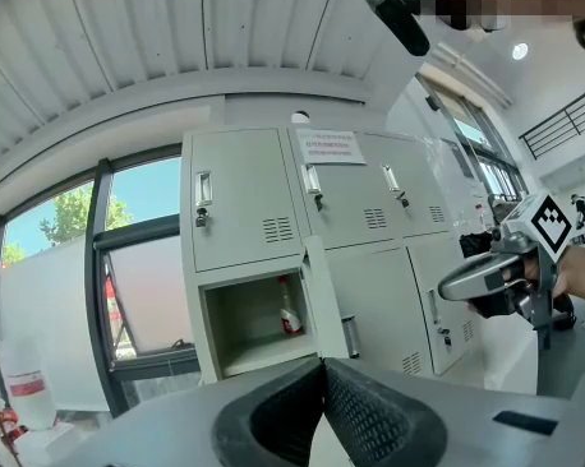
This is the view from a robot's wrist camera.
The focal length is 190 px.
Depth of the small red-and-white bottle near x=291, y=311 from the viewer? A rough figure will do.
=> 0.68 m
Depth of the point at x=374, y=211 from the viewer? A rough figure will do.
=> 0.57 m
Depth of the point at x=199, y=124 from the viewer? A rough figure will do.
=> 1.37 m
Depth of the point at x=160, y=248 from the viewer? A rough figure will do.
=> 1.24 m
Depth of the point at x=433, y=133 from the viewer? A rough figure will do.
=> 1.63 m
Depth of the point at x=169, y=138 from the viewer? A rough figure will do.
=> 1.40 m
